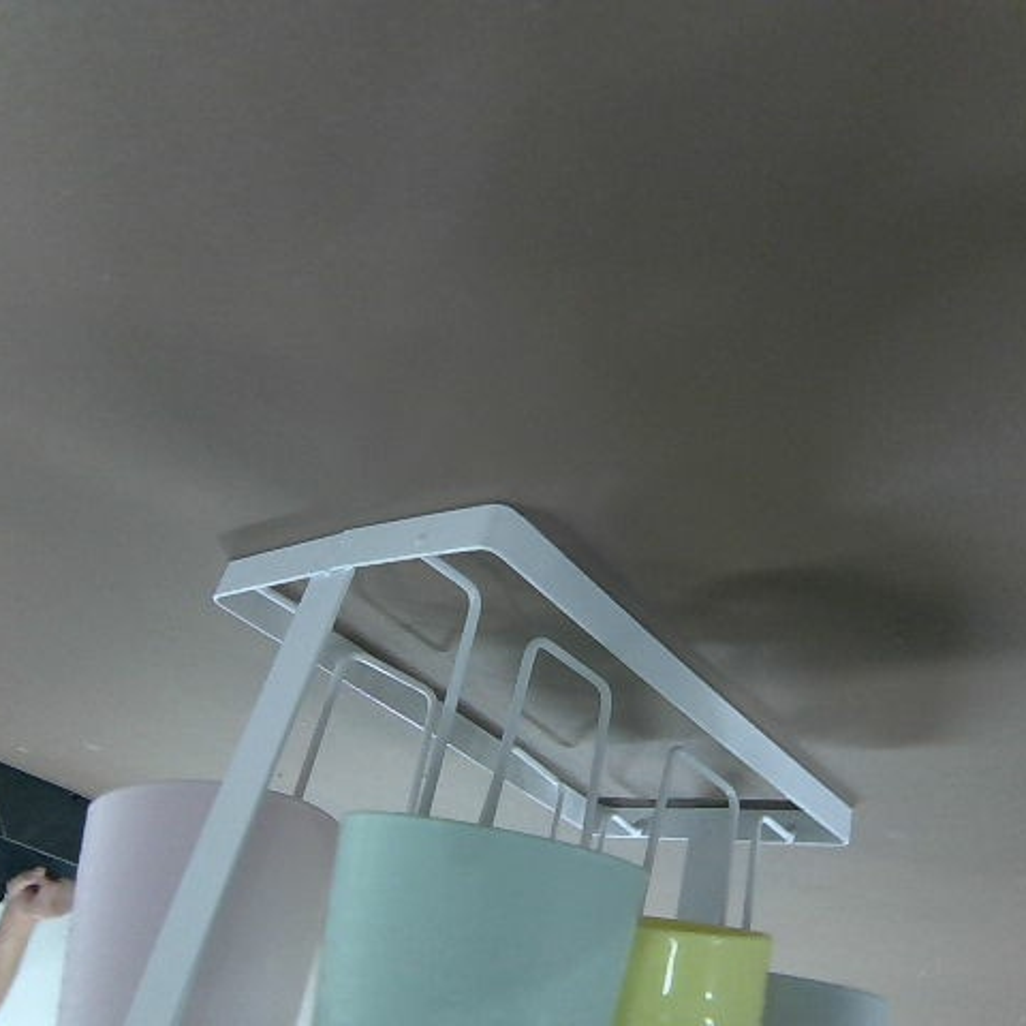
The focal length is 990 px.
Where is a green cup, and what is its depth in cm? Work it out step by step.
Position in the image: (467, 924)
Endpoints: (329, 916), (630, 955)
Apparent size = sqrt((630 - 329)^2 + (955 - 916)^2) = 304 px
Physical size ≈ 6.9 cm
Distance = focal length * physical size / apparent size = 990 * 6.9 / 304 = 22.5 cm
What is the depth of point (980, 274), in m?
0.167
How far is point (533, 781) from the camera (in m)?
0.435
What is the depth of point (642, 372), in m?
0.209
